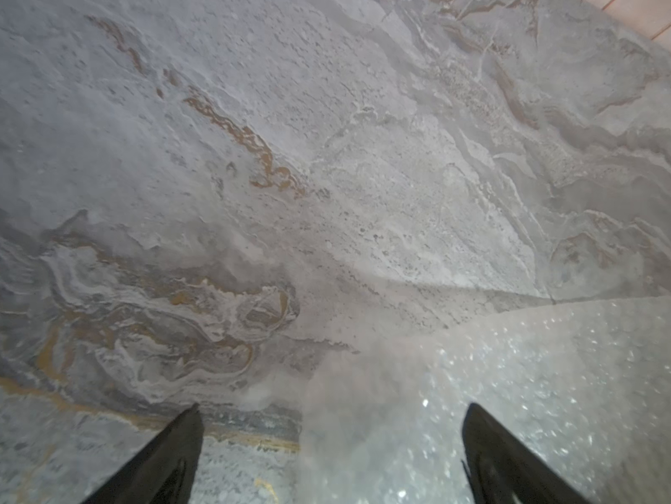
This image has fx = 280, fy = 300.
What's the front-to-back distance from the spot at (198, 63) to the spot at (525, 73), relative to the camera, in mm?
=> Roughly 73 millimetres.
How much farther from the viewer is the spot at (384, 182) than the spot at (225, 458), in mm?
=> By about 47 millimetres.
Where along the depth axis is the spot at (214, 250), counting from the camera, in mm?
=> Approximately 129 millimetres.
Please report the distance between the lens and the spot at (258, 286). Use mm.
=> It's about 132 millimetres away.
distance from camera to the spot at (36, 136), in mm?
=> It's 117 millimetres away.
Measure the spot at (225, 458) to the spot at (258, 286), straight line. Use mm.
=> Roughly 68 millimetres.
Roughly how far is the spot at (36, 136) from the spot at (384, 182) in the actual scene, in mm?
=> 160 millimetres or so.
